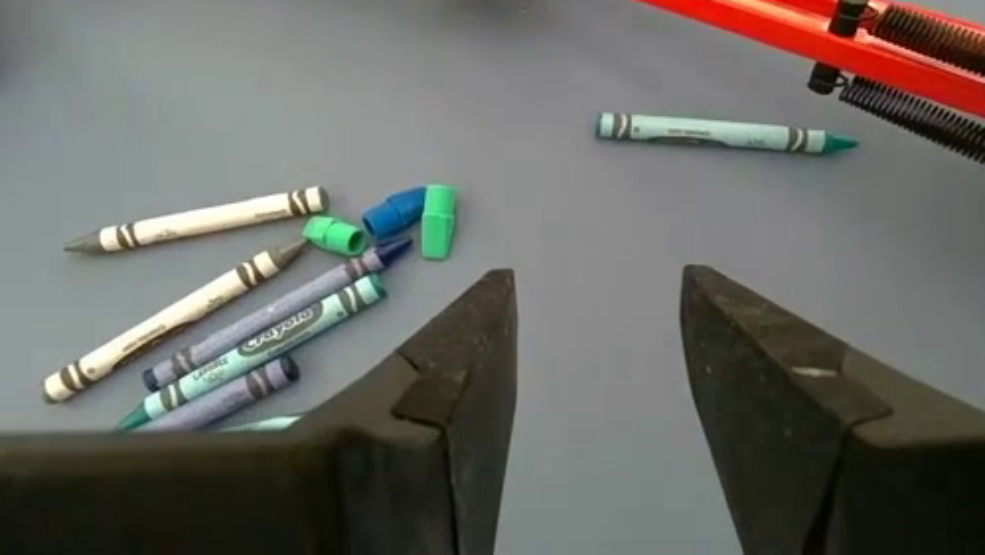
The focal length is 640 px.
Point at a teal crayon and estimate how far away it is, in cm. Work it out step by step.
Location: (622, 127)
Edge pixels: (596, 125), (856, 144)
Size in the image = √((856 − 596)² + (144 − 125)²) = 261 px
True size ≈ 9.0 cm
Distance = focal length × true size / size in the image = 640 × 9.0 / 261 = 22.1 cm
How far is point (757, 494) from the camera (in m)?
0.077
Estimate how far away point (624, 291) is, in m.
0.208
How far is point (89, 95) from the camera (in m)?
0.253
